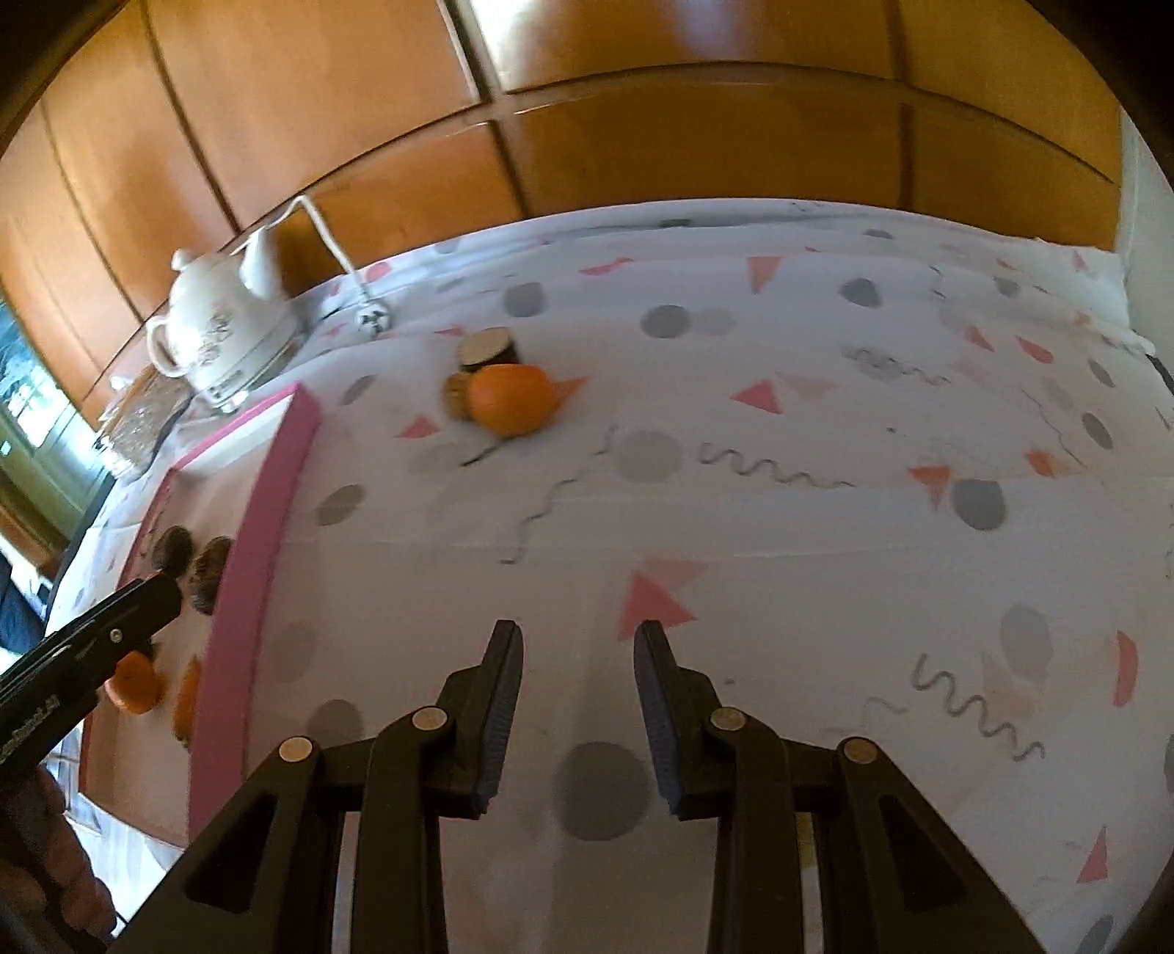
Is it accurate to tell a viewer of this photo that the white kettle at pixel column 230, row 323 sits on the left side of the orange at pixel column 511, row 398?
(A) no
(B) yes
B
Suppose a straight sweep across the picture passes the orange at pixel column 511, row 398 and then the white kettle at pixel column 230, row 323. Does it end on the right or left side?
(A) right
(B) left
B
